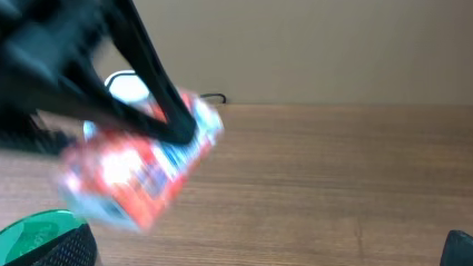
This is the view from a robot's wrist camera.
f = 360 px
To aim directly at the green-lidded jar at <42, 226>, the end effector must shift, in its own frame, down.
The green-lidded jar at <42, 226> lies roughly 0.23 meters from the fingertips.
